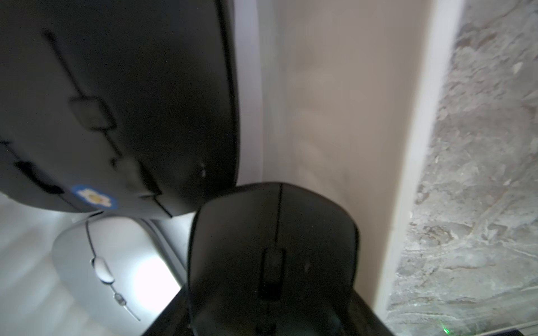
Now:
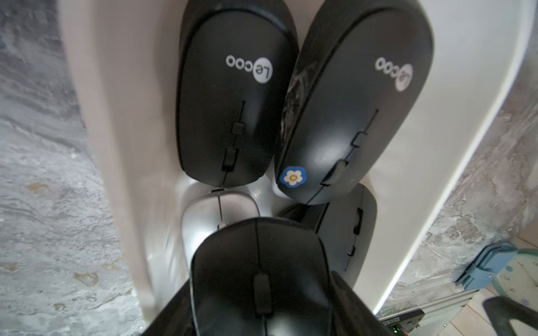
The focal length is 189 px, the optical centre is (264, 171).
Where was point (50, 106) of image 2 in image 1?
out of view
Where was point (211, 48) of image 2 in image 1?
out of view
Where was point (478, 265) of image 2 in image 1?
out of view
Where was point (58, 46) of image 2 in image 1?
out of view
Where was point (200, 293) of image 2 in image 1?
on the gripper
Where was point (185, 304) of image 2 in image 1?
on the gripper
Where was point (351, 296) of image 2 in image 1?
on the gripper
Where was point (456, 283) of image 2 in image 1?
out of view
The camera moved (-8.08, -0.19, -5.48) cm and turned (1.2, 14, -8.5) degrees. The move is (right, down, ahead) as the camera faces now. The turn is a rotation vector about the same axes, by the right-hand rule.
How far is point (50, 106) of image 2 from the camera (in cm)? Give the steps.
Same point in image 1: out of view, so can't triangulate
Estimated depth ≈ 9.2 cm
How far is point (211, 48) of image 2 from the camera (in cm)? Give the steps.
Same point in image 1: out of view, so can't triangulate
Estimated depth ≈ 7.4 cm
